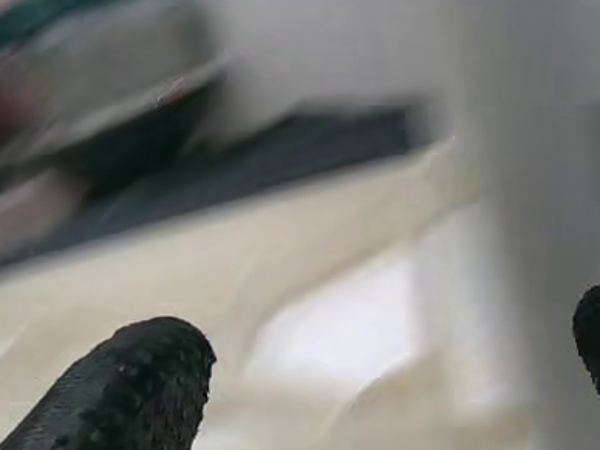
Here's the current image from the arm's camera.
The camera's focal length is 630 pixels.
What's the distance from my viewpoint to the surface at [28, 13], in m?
0.994 meters
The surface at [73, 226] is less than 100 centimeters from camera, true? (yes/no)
yes
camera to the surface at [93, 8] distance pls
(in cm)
96.5 centimeters
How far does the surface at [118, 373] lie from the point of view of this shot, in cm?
7.7 centimeters
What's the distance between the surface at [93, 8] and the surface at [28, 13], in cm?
10.6 centimeters
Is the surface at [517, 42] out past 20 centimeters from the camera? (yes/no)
no
